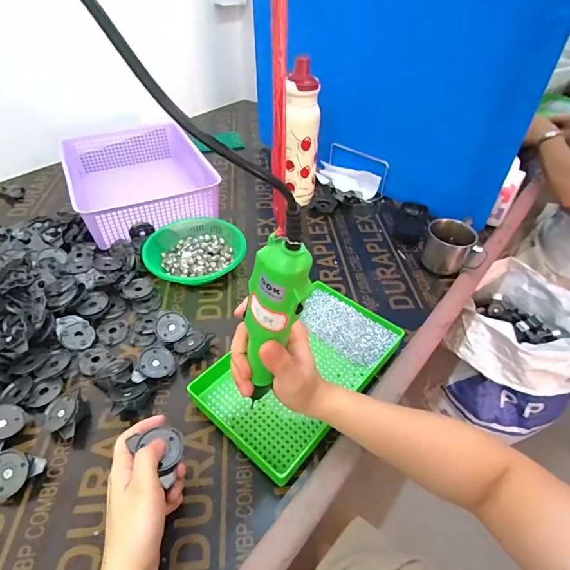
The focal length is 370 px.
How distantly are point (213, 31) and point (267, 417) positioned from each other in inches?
43.87

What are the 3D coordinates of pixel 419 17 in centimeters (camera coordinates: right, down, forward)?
(23.4, -46.6, 64.5)

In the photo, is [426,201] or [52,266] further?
[426,201]

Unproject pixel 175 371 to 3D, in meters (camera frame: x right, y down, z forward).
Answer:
(-0.141, 0.112, 0.479)

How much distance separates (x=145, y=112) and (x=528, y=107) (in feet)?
3.108

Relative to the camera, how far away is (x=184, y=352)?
0.479 m

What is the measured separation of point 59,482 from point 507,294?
40.49 inches

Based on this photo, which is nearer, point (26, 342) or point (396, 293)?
point (26, 342)

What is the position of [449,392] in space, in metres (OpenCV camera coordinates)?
(0.396, 0.260, 0.893)

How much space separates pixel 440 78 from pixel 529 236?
2.207 ft

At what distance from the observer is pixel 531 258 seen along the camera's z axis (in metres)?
0.963

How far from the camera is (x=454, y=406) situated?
895mm

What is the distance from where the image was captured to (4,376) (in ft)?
1.495

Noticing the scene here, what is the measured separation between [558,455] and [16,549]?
1.466 metres

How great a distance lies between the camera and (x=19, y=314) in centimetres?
49.3

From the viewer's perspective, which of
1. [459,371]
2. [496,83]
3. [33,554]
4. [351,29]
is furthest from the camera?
[459,371]

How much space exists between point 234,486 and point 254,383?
12.5cm

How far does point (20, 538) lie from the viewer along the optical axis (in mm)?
346

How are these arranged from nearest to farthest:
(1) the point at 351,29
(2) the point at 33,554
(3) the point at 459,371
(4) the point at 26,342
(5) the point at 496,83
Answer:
(2) the point at 33,554 < (4) the point at 26,342 < (5) the point at 496,83 < (1) the point at 351,29 < (3) the point at 459,371

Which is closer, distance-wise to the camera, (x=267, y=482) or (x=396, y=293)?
(x=267, y=482)

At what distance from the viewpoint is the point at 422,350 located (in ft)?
1.651

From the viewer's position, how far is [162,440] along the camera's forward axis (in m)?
0.353

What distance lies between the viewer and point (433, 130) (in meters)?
0.690
